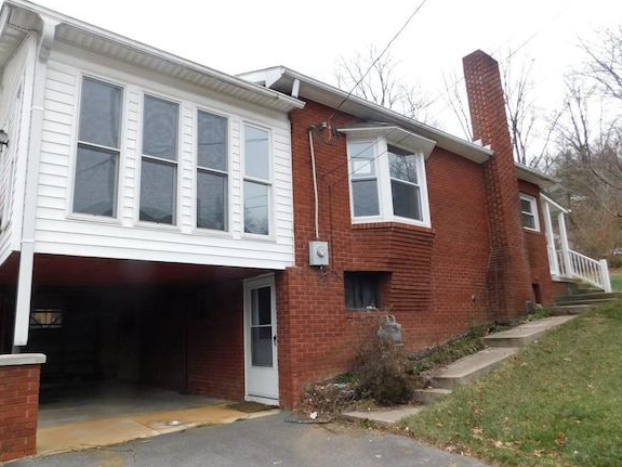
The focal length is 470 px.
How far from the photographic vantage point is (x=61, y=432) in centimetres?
642

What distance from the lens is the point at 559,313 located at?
11313 millimetres

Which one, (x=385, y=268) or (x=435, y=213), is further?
(x=435, y=213)

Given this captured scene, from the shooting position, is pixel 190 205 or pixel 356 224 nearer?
pixel 190 205

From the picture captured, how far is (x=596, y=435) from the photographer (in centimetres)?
473

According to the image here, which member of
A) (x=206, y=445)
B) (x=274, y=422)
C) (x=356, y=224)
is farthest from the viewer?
(x=356, y=224)

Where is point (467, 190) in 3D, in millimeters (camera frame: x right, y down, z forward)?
(3840, -1058, 11602)

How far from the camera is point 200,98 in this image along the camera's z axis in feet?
24.1

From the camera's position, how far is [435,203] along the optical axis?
10526 mm

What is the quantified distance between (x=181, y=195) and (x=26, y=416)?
3.29 meters

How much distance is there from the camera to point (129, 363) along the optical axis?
13172 millimetres

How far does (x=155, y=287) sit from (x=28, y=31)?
5.85 m

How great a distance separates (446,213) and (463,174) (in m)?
1.47

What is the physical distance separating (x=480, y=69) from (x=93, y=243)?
1070cm

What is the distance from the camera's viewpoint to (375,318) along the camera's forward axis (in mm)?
8658

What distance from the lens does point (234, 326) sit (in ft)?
29.1

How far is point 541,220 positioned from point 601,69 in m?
5.80

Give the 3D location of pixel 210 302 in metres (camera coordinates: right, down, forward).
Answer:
(-2.08, 1.43, 9.65)

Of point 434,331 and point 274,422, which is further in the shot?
point 434,331

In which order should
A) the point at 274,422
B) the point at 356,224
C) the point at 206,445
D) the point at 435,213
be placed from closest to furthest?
the point at 206,445 < the point at 274,422 < the point at 356,224 < the point at 435,213

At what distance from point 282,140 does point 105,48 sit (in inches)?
124

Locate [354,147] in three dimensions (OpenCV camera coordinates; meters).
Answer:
(0.85, -1.67, 9.25)

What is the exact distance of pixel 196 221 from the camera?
6835mm
